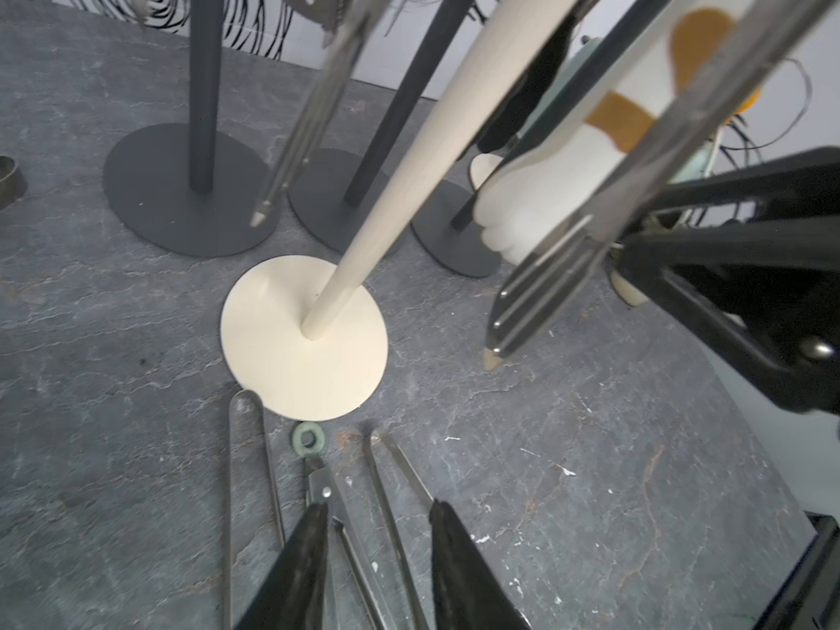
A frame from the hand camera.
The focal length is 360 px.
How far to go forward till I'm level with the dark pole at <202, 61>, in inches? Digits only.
8.2
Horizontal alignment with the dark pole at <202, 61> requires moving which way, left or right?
left
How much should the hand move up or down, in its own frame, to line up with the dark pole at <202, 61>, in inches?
4.6 up
